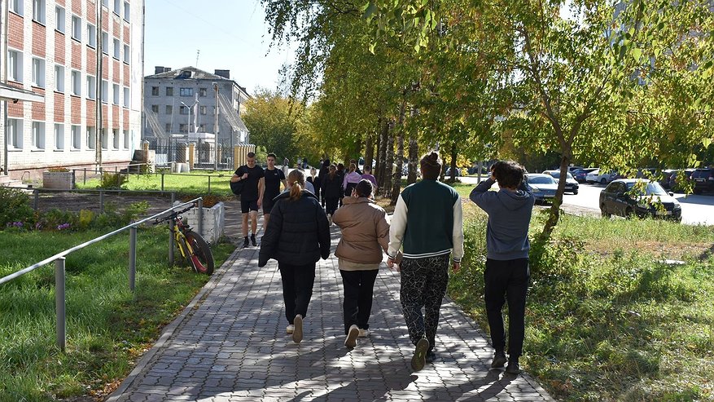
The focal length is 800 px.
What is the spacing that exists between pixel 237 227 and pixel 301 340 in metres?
12.8

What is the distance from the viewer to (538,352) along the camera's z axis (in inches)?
295

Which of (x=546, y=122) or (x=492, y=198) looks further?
(x=546, y=122)

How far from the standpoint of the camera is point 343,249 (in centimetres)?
768

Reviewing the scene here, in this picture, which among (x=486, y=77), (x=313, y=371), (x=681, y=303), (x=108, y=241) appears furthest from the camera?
(x=108, y=241)

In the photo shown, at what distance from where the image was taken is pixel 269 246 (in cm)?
783

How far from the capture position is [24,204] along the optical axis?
58.9ft

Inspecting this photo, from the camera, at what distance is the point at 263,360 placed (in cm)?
683

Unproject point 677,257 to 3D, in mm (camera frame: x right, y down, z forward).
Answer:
(6100, 1068, 15219)

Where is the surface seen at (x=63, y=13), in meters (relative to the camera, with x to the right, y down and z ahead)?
(-14.80, -9.43, 40.31)

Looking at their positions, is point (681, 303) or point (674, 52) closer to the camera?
point (681, 303)

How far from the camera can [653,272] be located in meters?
11.8

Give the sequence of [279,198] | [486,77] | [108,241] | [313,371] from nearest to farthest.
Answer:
[313,371], [279,198], [486,77], [108,241]

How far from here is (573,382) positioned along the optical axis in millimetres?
6434

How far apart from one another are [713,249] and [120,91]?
4305 cm

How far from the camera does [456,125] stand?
1161 cm

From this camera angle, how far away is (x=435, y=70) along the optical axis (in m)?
12.1

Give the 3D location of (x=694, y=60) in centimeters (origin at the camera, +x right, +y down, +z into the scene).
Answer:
(501, -208, 1187)

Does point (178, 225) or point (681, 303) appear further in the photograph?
point (178, 225)

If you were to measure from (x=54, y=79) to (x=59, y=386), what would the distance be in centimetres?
3671

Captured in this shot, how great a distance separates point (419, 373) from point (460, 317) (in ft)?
8.77

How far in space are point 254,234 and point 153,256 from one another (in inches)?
116

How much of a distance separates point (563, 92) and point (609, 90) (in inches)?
40.9
